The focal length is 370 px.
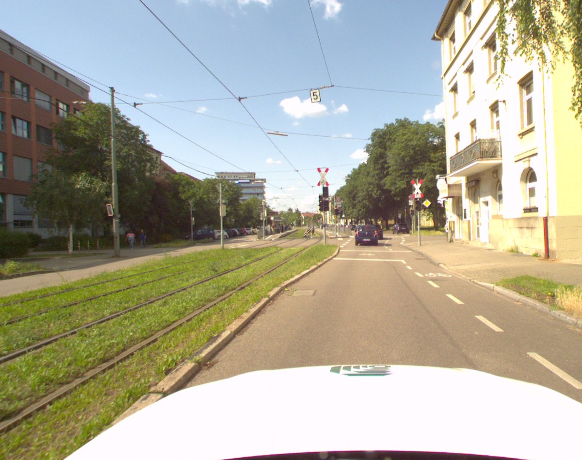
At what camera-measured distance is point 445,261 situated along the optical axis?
1380 cm

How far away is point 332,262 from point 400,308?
26.6 feet

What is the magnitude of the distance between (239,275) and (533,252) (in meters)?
11.2

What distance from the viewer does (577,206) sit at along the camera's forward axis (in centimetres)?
1162

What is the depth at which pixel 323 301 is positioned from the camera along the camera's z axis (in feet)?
23.9

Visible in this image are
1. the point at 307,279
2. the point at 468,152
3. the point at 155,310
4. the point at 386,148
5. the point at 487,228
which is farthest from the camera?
the point at 386,148

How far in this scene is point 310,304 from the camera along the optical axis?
7.08 metres

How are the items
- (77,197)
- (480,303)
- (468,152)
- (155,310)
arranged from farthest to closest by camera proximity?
(77,197)
(468,152)
(155,310)
(480,303)

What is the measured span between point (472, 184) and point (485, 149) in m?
4.04

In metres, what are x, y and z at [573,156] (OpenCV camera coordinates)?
(9.98, -2.58, 11.60)

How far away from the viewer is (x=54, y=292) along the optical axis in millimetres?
10305

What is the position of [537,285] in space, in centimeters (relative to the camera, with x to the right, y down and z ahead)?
(543, 122, 738)

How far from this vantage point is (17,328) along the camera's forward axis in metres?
6.57

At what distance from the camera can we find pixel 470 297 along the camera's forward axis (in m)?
7.26

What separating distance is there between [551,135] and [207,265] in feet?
44.4

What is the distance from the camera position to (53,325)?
689 cm

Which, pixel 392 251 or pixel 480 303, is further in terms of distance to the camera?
pixel 392 251

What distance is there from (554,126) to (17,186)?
51.7 m

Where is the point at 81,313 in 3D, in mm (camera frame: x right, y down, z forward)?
(-3699, 1492, 7627)

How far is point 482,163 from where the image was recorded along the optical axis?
1669cm

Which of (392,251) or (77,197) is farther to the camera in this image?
(77,197)

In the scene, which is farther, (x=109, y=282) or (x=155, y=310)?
(x=109, y=282)

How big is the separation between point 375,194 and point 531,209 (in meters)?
49.5
